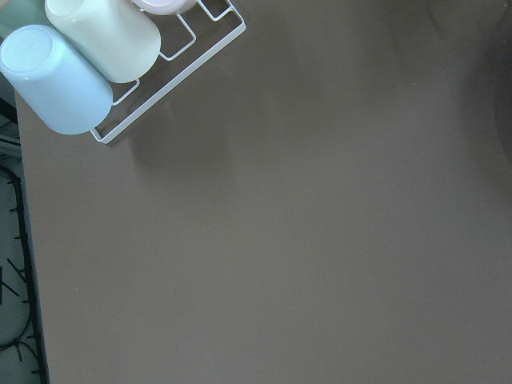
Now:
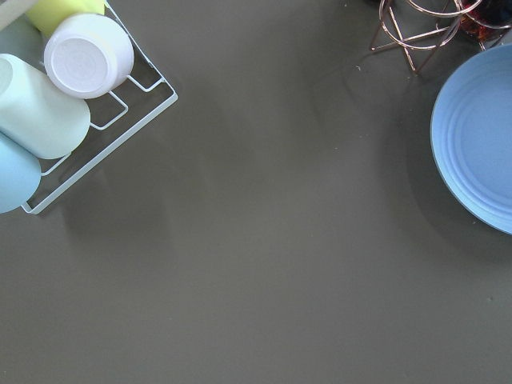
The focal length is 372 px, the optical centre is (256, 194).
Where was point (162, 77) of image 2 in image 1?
[230, 5]
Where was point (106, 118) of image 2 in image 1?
[175, 48]
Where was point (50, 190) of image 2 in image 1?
[119, 120]
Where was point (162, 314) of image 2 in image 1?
[222, 246]
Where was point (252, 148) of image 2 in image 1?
[321, 82]
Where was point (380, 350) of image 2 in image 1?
[446, 298]
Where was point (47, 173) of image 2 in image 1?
[117, 102]
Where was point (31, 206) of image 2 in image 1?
[101, 135]
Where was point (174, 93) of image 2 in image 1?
[242, 22]
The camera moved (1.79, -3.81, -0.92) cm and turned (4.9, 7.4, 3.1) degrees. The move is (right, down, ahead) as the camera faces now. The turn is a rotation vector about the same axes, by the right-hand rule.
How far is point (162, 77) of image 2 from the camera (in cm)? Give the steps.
Match in image 1: (230, 5)
Lens distortion: small
Without the rotation = (230, 5) rotated by (-4.9, -7.4, -3.1) degrees = (174, 43)
Parallax in y = 43 - 77 = -34 px
Pixels from centre = 43 - 194 = -151 px
Depth = (focal length * move down - pixels from centre * move ahead) / parallax = (372 * (-3.81) - (-151) * (-0.92)) / (-34) = (-1417.32 - 138.92) / (-34) = -1556.24 / (-34) = 45.8 cm
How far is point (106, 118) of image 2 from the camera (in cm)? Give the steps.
Match in image 1: (175, 48)
Lens distortion: small
Without the rotation = (175, 48) rotated by (-4.9, -7.4, -3.1) degrees = (119, 85)
Parallax in y = 85 - 118 = -33 px
Pixels from centre = 85 - 194 = -109 px
Depth = (focal length * move down - pixels from centre * move ahead) / parallax = (372 * (-3.81) - (-109) * (-0.92)) / (-33) = (-1417.32 - 100.28) / (-33) = -1517.6 / (-33) = 46.0 cm
